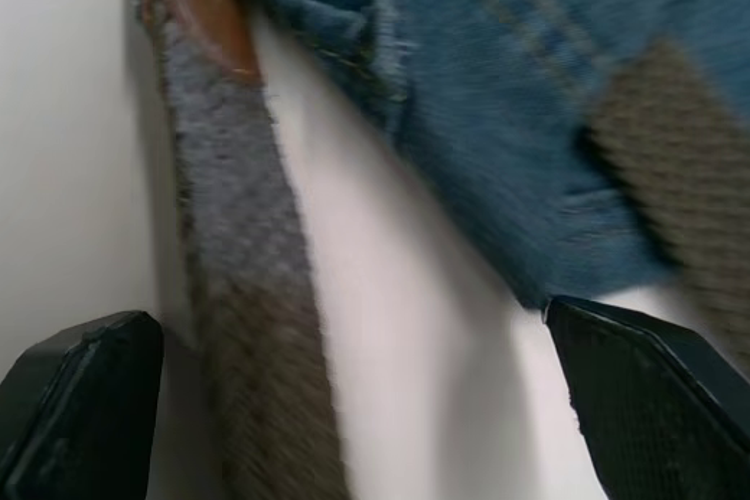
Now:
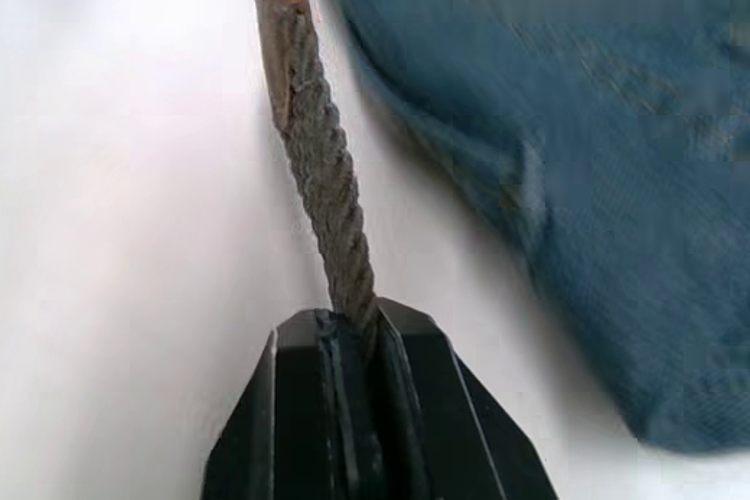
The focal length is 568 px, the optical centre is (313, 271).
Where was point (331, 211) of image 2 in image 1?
moved
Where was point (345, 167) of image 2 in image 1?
moved
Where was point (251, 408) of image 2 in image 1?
on the gripper
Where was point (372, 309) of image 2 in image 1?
on the gripper
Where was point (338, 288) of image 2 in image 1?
on the gripper
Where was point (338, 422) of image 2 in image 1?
on the gripper
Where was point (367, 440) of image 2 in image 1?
on the gripper
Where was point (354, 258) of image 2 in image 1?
moved
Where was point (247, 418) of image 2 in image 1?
on the gripper
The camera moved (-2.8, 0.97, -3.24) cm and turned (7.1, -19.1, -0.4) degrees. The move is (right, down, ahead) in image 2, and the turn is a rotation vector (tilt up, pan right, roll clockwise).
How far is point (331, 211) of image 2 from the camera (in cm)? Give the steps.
Same point in image 1: it moved, so can't triangulate
Estimated depth ≈ 8.8 cm
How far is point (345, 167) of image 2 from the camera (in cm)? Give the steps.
Same point in image 1: it moved, so can't triangulate
Estimated depth ≈ 8.8 cm
